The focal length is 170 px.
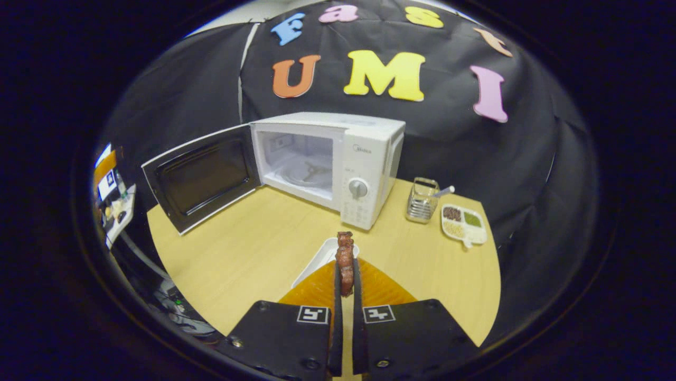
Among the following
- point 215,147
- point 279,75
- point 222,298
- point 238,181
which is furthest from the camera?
point 279,75

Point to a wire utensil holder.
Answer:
[421,200]

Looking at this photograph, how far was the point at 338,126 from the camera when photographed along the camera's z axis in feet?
1.052

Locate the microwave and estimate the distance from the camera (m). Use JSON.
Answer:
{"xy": [338, 164], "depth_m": 0.361}

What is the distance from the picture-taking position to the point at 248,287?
0.238m

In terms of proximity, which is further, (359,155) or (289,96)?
(289,96)

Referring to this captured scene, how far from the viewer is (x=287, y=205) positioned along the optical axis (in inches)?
18.69

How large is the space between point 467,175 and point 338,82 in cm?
72.7

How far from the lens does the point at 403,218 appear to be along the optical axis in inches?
17.26

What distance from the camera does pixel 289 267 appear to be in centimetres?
29.3

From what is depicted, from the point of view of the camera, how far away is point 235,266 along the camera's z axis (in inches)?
10.81

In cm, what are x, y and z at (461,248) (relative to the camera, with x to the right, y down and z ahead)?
(31.1, 15.9, 32.5)

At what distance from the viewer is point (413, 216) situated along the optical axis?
42.0 cm

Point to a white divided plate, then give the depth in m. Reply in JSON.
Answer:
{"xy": [463, 225], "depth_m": 0.389}

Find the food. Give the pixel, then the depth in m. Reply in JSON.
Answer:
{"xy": [345, 259], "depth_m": 0.130}

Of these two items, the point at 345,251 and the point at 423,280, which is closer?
the point at 345,251

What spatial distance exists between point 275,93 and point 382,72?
557 millimetres

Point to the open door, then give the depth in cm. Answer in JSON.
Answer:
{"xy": [203, 177], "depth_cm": 35.9}

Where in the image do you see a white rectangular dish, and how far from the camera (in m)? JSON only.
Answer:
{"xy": [322, 256], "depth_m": 0.295}

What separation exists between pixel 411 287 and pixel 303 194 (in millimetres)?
381

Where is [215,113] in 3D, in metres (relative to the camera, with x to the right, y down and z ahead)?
(-0.763, -0.561, 0.703)

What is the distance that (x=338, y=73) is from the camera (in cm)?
56.4

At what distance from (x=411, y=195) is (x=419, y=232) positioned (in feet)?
0.410
